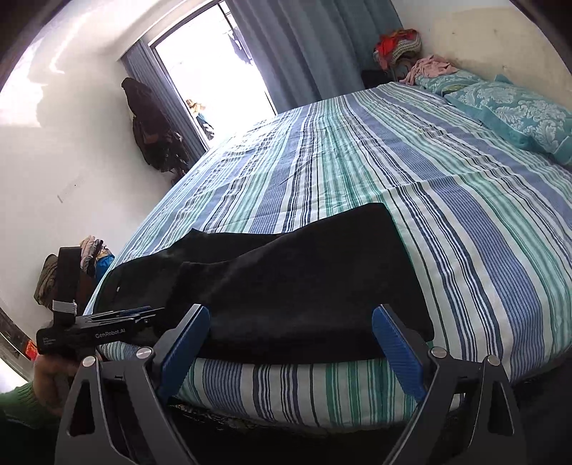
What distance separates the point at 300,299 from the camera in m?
0.21

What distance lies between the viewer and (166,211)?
29.64 inches

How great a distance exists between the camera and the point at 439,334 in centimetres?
14.9

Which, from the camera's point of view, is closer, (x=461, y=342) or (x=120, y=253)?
(x=461, y=342)

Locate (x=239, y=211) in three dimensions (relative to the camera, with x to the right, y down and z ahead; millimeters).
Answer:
(-112, -76, 477)

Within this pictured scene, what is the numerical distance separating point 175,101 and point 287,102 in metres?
1.49

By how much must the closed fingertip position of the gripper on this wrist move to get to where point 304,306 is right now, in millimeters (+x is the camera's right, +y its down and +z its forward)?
(13, 20, 70)

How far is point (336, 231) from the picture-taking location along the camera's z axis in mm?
244

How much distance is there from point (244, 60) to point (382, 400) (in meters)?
3.39

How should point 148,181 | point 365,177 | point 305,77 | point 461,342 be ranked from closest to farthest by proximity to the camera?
point 461,342
point 365,177
point 305,77
point 148,181

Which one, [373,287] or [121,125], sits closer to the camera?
[373,287]

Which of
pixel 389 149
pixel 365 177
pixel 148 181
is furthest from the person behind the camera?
pixel 148 181

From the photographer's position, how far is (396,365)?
0.262 ft

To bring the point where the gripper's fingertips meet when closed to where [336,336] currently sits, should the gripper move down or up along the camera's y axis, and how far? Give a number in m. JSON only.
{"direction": "down", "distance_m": 0.036}

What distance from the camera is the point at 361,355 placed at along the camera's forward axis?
157 millimetres

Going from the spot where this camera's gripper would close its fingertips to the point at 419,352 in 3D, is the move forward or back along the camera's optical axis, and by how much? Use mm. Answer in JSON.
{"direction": "back", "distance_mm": 60}

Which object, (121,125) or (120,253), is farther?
(121,125)

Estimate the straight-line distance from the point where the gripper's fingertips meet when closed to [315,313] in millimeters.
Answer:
67

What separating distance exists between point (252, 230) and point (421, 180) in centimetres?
32.3

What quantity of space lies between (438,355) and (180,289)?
1.003 feet

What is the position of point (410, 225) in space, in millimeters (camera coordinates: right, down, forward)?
(159, -28, 260)

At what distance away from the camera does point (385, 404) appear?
0.14 m

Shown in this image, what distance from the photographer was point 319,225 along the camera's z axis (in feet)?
0.84

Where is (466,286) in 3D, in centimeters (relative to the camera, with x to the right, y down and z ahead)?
(17.8, 4.1, 16.7)

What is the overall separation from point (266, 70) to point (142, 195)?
6.430 feet

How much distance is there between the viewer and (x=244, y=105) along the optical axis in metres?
2.64

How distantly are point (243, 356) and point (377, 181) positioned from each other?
0.36 meters
